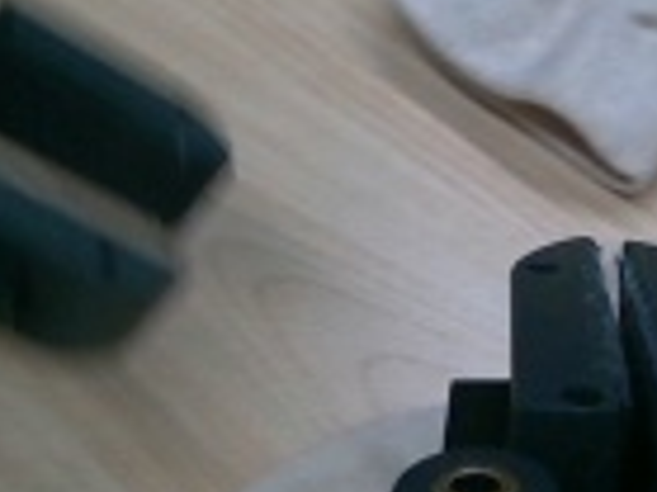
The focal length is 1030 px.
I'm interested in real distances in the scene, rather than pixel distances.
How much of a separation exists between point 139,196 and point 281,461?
51 mm

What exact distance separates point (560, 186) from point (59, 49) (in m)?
0.11

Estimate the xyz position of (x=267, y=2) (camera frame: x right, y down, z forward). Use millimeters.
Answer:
(-14, -62, 272)

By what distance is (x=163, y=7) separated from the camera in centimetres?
27.5

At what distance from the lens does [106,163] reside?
0.17 metres

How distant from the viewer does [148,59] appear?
0.855ft

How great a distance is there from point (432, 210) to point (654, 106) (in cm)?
5.2

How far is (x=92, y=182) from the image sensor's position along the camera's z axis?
0.17 meters

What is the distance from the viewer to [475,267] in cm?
20.5

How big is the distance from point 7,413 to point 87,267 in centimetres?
6.5

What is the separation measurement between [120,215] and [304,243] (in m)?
0.05

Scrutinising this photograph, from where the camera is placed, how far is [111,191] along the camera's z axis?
0.17 m

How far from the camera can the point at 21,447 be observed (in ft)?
0.63

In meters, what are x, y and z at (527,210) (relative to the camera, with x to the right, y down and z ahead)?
(0.042, -0.008, 0.214)

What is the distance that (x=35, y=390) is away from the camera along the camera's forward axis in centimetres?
19.8

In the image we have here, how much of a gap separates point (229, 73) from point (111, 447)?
3.99 inches

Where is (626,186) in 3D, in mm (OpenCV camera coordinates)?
(62, -13, 209)

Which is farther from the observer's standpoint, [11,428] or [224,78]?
[224,78]

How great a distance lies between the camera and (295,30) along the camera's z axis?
0.862ft

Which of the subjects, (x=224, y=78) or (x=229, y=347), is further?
(x=224, y=78)
